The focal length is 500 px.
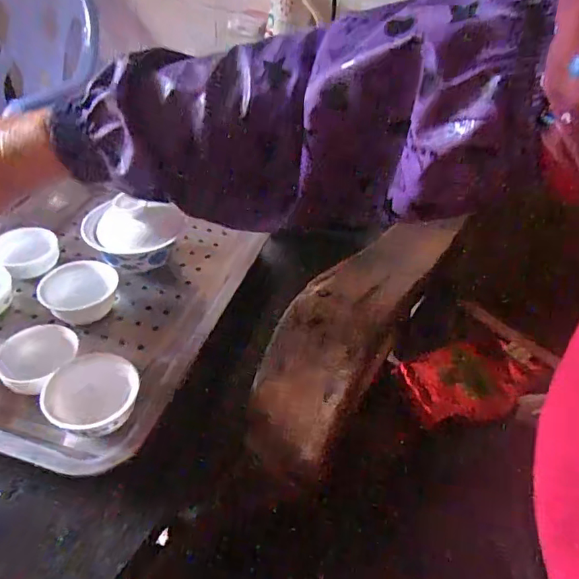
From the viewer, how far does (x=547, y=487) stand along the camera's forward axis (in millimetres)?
240

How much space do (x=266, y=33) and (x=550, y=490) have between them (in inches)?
29.22

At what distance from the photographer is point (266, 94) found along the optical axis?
280 mm

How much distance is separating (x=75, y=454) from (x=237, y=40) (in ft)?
2.352

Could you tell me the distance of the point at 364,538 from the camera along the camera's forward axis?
0.371 meters

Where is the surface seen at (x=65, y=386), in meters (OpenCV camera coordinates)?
(-0.149, 0.064, 0.334)

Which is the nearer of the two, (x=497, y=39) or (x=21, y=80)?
(x=497, y=39)

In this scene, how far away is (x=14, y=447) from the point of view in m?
0.316

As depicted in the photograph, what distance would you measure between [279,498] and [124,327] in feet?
0.613

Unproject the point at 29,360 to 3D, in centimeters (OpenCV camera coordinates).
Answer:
(-19.6, 5.4, 38.0)

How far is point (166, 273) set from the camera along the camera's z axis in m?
0.468

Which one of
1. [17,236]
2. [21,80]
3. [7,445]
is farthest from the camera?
[21,80]

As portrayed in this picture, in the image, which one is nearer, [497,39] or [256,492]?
[497,39]

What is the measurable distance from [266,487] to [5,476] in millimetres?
183

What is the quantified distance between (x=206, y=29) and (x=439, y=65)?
3.264ft

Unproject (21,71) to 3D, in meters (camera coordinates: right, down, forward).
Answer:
(-0.623, -0.506, 1.168)

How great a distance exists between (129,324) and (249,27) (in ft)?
1.925

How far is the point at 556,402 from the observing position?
0.245 m

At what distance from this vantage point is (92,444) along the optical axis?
1.102ft

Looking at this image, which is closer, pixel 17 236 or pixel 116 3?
pixel 17 236

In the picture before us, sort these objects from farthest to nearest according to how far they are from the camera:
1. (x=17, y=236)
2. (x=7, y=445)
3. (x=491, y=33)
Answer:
(x=17, y=236) → (x=7, y=445) → (x=491, y=33)

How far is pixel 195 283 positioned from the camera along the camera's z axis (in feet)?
1.582

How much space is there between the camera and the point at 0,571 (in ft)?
1.030
